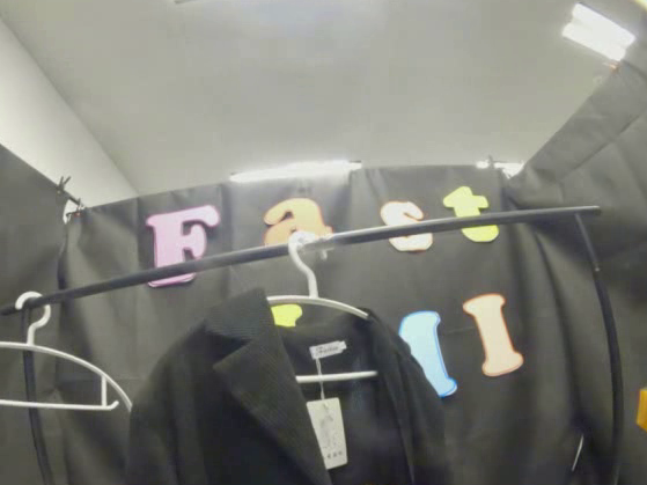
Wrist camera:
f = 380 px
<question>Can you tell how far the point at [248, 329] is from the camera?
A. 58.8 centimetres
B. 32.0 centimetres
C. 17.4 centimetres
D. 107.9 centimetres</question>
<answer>B</answer>
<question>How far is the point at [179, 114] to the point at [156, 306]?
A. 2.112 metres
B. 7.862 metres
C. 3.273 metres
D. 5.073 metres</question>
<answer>A</answer>
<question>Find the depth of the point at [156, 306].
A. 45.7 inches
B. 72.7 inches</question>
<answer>A</answer>
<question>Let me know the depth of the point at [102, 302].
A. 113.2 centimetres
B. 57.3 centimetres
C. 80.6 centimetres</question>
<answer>A</answer>
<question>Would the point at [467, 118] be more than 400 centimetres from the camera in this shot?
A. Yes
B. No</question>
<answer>B</answer>
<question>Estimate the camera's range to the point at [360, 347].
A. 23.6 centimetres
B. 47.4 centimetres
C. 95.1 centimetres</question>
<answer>B</answer>
